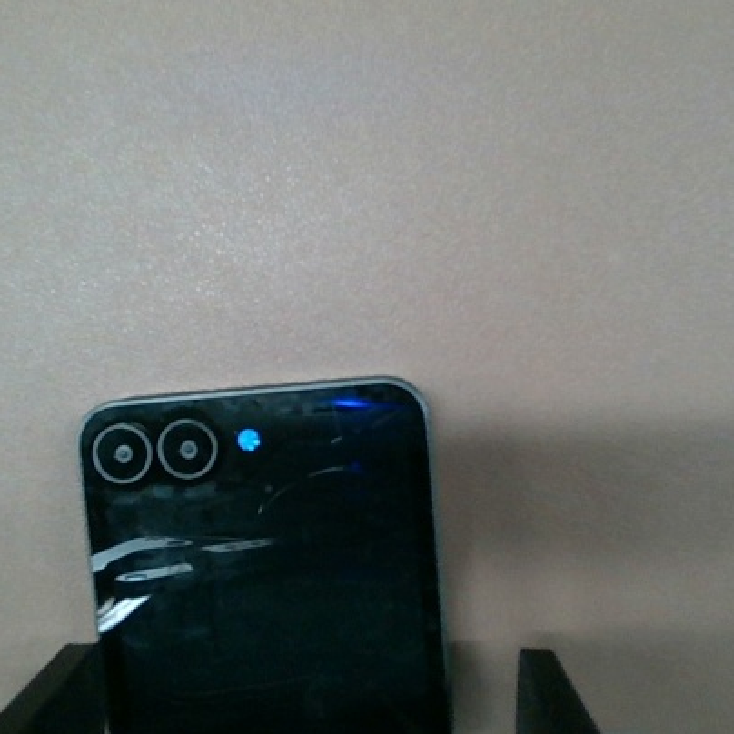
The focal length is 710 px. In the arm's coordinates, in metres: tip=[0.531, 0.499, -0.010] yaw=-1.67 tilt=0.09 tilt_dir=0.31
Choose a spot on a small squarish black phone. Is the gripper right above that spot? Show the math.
Small squarish black phone: at (264, 580)
Going straight down, the gripper lands at: (318, 665)
Gap right in the image ≈ -0.009 m
Gap up in the image ≈ 0.026 m
Image right, in the arm's axes = (cos(yaw), sin(yaw)) = (cos(-1.67), sin(-1.67)) = (-0.099, -0.995)
Image up, in the arm's axes = (-sin(yaw), cos(yaw)) = (0.995, -0.099)
Move = gap right × image right + gap up × image up = -0.009 × (-0.099, -0.995) + 0.026 × (0.995, -0.099) = (0.027, 0.006) m
New position = tip + move = (0.531, 0.499) + (0.027, 0.006) = (0.558, 0.505) m
Length of the move = √(0.027² + 0.006²) = 0.028 m
Lined up (within 0.02 m)? 0.028 ≥ 0.02, so no
